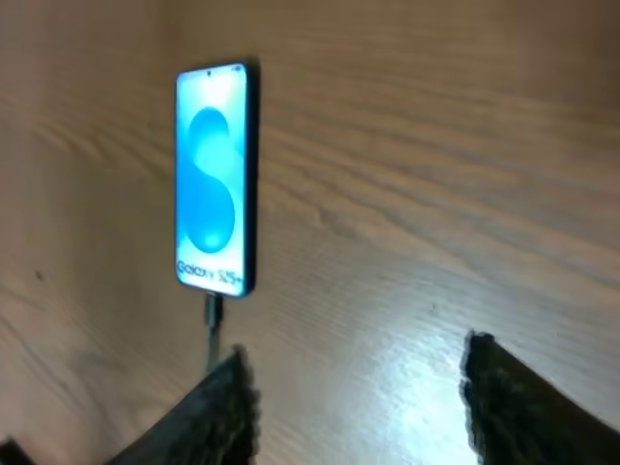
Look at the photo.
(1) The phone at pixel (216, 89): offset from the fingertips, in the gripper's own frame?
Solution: left 9.0 centimeters, up 4.0 centimeters, forward 22.5 centimeters
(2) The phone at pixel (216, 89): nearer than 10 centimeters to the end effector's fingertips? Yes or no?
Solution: no
